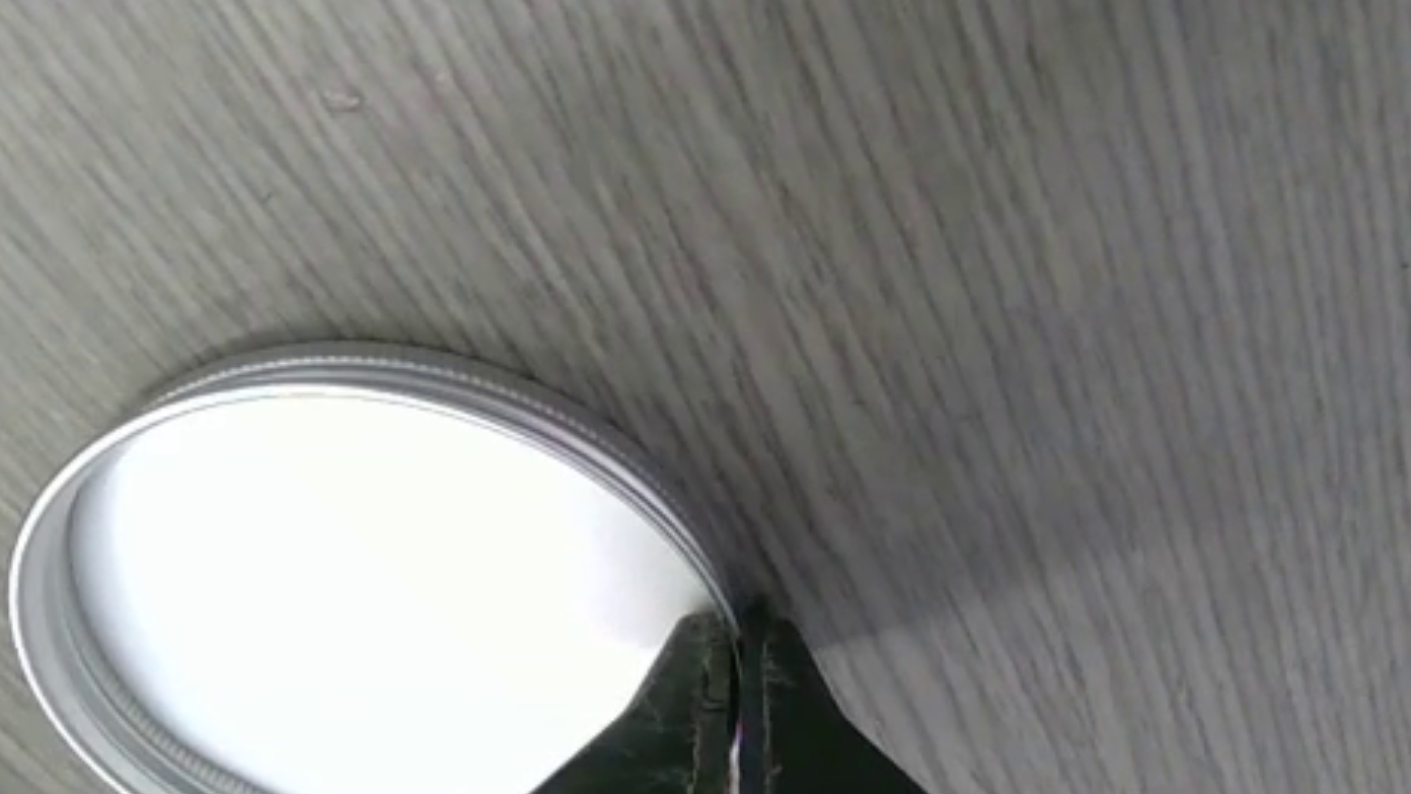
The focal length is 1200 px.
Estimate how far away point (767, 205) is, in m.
0.116
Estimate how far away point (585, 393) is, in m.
0.129
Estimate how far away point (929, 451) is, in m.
0.134
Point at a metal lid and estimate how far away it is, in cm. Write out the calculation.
Position in the image: (357, 576)
Endpoints: (9, 586), (712, 566)
Span in the image = √((712 − 9)² + (586 − 566)²) = 703 px
Physical span ≈ 8.2 cm
Depth = focal length × physical span / span in the image = 1200 × 8.2 / 703 = 14.0 cm
